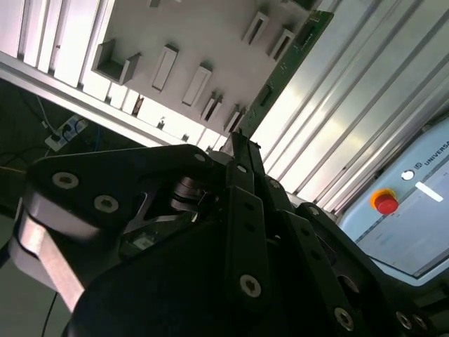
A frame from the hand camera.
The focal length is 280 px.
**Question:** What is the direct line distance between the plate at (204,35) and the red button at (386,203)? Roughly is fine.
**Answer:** I get 34 cm.

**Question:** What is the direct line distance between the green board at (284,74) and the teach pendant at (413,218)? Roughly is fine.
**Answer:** I get 40 cm.

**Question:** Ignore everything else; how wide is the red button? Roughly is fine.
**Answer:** Something like 3 cm.

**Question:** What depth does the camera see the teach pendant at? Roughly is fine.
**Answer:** 43 cm from the camera.

